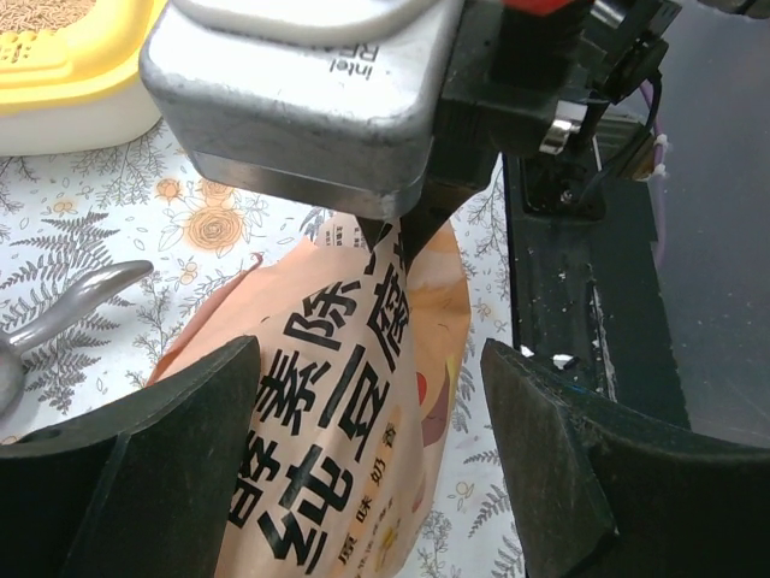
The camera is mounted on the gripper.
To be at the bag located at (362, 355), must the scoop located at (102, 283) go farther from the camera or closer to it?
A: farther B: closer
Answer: B: closer
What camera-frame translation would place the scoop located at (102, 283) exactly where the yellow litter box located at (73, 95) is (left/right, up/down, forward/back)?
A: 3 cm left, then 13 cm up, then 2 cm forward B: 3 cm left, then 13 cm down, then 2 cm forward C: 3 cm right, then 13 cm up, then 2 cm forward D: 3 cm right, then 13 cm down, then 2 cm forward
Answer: A: 3 cm left, then 13 cm up, then 2 cm forward
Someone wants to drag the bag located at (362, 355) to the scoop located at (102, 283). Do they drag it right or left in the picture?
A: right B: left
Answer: B: left
